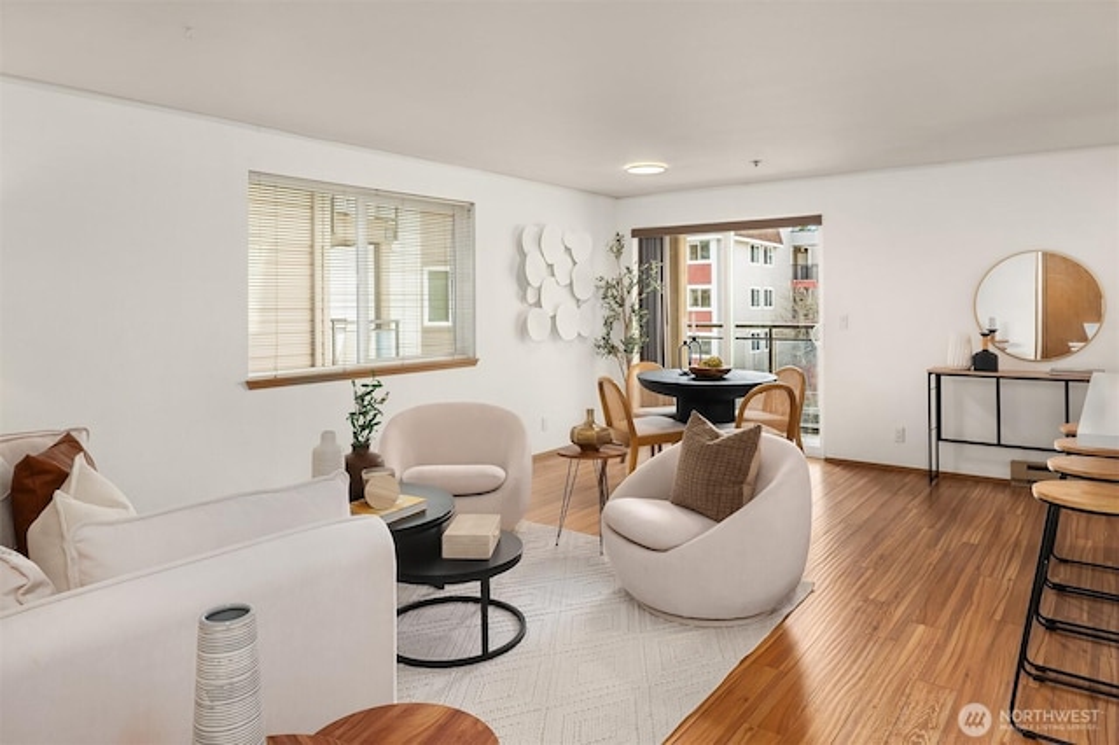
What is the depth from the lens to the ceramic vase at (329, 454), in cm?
303.5
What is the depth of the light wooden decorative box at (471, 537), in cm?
276.4
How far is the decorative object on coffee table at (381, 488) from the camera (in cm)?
298.2
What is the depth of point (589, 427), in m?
4.039
